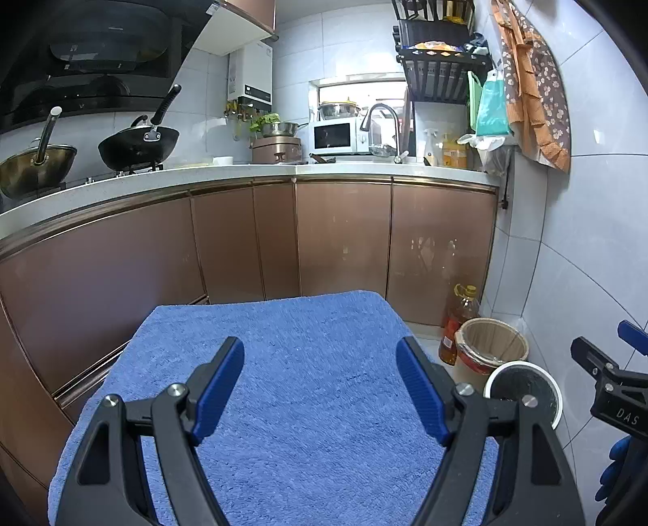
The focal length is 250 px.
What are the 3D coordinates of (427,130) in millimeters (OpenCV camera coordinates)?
(644, -857, 1226)

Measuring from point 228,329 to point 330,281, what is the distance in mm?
796

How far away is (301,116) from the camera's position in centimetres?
152.4

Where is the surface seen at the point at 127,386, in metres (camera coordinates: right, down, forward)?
(-0.337, 0.199, 0.300)

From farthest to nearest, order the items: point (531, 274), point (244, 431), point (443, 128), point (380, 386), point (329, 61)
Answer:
point (329, 61) → point (443, 128) → point (531, 274) → point (380, 386) → point (244, 431)

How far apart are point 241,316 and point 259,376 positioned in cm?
19.4

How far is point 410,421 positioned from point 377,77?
1.881 metres

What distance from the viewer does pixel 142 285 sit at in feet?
1.660

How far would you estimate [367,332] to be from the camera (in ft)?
1.524

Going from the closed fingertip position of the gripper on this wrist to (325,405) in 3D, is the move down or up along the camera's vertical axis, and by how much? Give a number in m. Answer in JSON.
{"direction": "down", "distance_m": 0.151}

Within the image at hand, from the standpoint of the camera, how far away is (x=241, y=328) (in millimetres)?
486

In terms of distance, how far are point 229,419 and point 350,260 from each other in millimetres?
947

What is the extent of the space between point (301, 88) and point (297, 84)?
2.25 inches

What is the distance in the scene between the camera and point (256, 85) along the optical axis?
126.5 centimetres

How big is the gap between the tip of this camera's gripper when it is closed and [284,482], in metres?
0.213

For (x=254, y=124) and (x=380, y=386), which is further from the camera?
(x=254, y=124)

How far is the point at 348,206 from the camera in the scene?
106.5cm

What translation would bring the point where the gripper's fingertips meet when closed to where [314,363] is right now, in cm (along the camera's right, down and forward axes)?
(-0.9, 11.7, 26.2)

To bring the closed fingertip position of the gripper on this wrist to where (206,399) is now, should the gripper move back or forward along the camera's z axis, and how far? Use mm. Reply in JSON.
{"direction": "back", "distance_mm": 63}

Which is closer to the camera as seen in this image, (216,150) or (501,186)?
(501,186)

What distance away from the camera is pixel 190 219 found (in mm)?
628

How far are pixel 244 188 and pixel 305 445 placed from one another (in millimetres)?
806

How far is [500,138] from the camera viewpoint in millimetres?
525

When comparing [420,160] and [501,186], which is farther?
[420,160]

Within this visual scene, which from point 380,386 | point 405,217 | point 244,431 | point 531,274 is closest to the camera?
point 244,431

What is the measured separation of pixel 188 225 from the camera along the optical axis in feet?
2.052

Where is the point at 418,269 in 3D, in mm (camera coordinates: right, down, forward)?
(429, -12, 1036)
